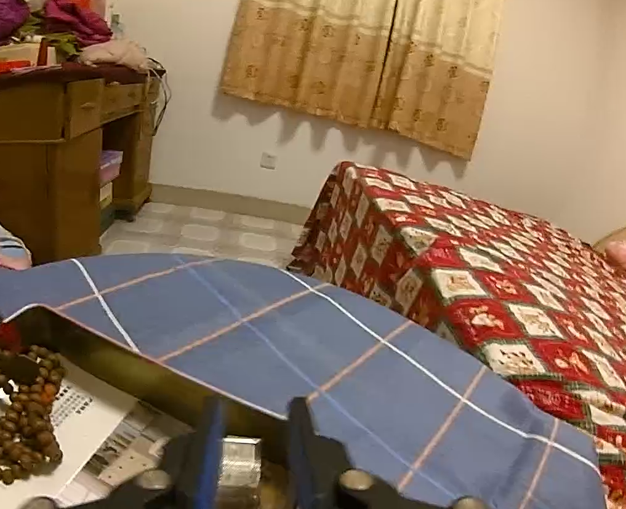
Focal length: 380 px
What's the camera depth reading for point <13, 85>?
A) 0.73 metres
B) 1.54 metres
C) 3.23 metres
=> A)
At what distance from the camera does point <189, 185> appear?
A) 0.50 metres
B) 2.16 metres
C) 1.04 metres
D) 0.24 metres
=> B)
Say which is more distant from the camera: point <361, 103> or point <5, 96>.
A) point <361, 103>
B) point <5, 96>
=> A)
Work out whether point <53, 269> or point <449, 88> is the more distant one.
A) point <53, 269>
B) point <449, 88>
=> B)
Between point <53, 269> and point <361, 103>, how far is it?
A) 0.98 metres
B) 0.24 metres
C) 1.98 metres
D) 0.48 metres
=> C)
